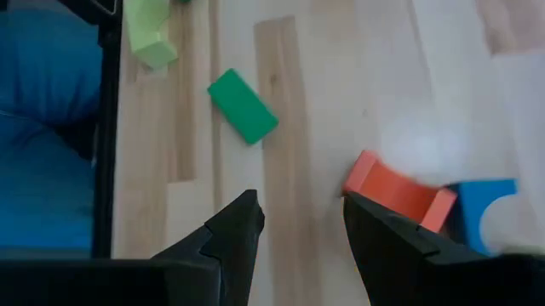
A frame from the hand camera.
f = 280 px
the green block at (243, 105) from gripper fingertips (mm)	130
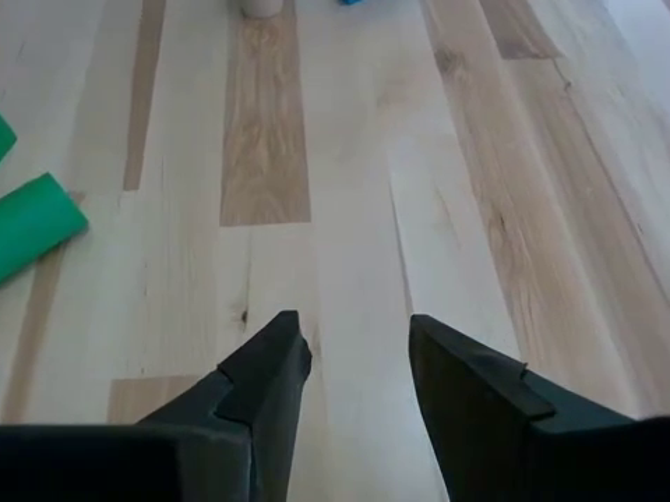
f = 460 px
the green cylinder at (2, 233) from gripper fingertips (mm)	174
